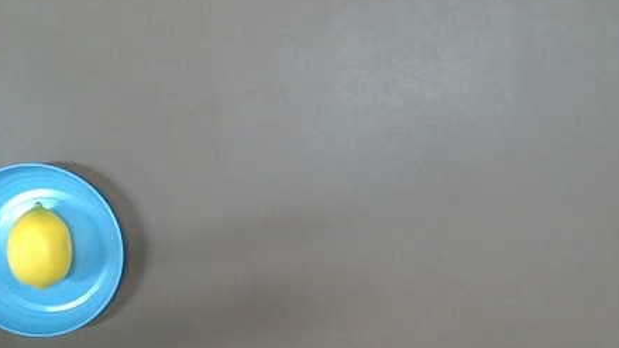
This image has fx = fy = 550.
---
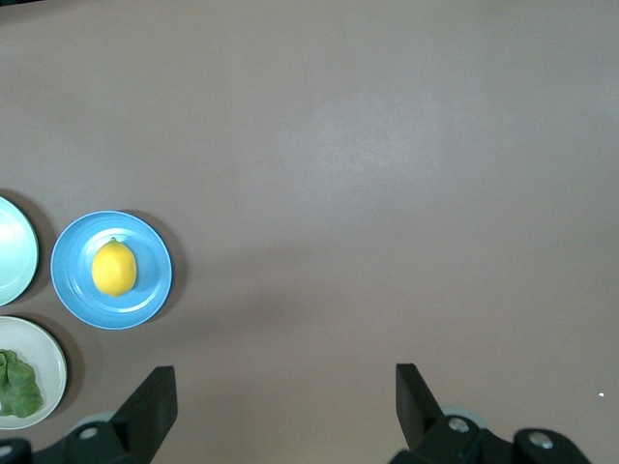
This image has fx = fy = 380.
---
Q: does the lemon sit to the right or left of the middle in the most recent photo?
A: Left
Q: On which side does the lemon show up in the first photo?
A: Left
